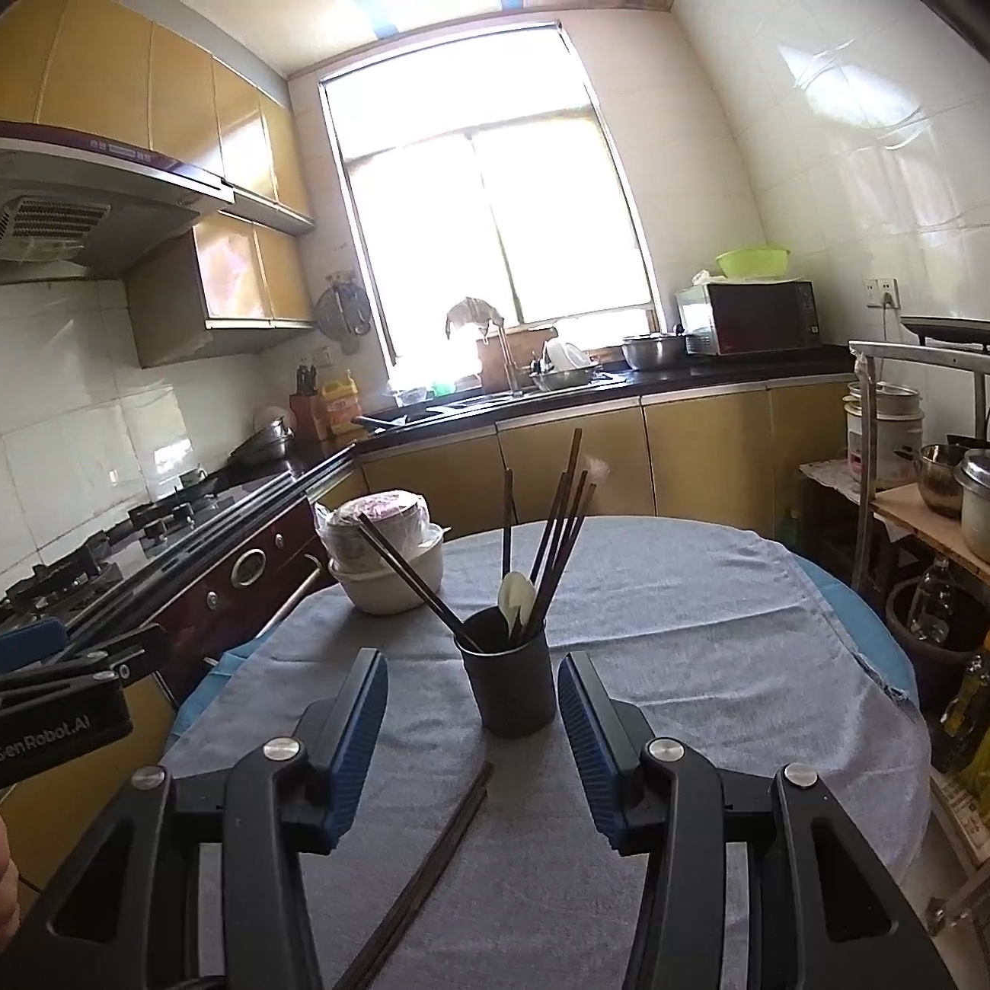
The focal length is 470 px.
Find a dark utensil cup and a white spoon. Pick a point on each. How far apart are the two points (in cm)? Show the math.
Dark utensil cup: pixel (512, 678), depth ~ 38.0 cm
White spoon: pixel (515, 596), depth ~ 41.8 cm
Gap across the image ~ 6.6 cm
Depth gap = 41.8 - 38.0 = 3.8 cm
Straight-line distance = sqrt(gap across the image**2 + depth gap**2) = sqrt(6.6**2 + 3.8**2) = 7.6 cm
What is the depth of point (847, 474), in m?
0.984
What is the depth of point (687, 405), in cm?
119.8
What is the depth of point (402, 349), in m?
1.852
